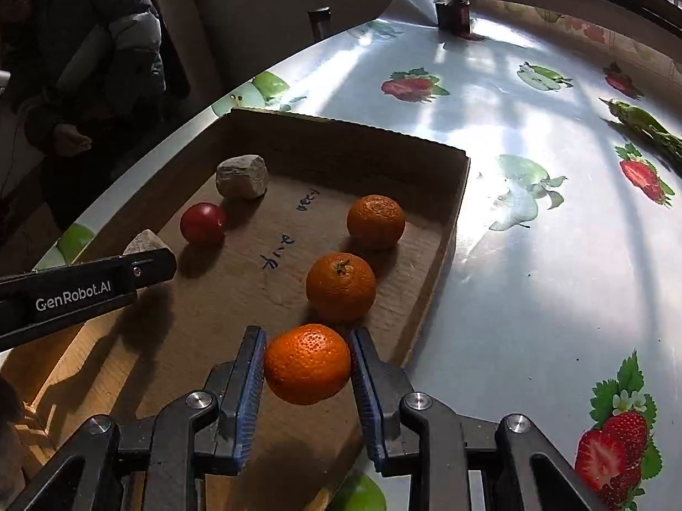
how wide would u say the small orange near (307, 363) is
About 2.8 cm.
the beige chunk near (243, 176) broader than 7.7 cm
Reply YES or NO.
NO.
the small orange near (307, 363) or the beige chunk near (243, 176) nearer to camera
The small orange is nearer the lens.
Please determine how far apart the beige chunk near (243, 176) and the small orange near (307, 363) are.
Somewhere around 15.3 cm.
